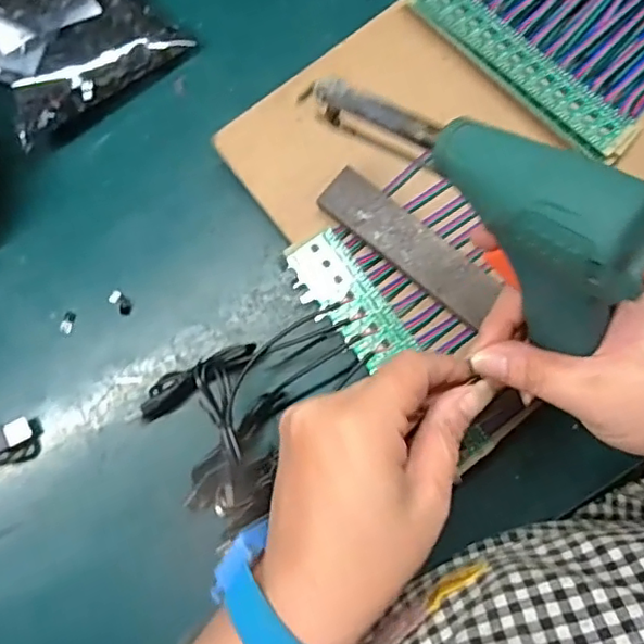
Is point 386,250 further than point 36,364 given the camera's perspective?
No

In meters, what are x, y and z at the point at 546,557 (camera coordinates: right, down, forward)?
(0.109, 0.111, 0.314)

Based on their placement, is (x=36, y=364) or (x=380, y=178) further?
(x=36, y=364)

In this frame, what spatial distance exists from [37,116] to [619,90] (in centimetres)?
38.1

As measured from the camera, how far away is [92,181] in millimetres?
447

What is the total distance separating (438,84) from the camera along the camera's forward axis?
1.293 ft

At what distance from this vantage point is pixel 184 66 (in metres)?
0.447

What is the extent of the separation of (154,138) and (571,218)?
325 mm

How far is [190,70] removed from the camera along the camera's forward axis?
1.460 ft

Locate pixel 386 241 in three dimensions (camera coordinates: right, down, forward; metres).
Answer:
(0.038, -0.049, 0.371)

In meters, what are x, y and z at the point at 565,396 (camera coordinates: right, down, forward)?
(0.105, 0.031, 0.272)

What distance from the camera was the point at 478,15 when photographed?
384 mm

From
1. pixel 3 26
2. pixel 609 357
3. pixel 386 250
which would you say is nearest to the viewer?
pixel 609 357

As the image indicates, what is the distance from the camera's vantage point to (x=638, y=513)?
43.5cm

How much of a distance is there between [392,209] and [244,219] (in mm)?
109

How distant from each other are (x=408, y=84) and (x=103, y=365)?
0.883 feet

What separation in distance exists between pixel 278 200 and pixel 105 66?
0.519 ft

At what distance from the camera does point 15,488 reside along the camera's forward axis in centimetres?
43.2

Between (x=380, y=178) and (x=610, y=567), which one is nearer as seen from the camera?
(x=610, y=567)

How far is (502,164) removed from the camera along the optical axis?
0.767 feet

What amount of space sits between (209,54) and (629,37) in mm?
287

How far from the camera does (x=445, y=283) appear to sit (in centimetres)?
36.7

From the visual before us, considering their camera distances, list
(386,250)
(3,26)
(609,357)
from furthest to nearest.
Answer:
(3,26) > (386,250) > (609,357)
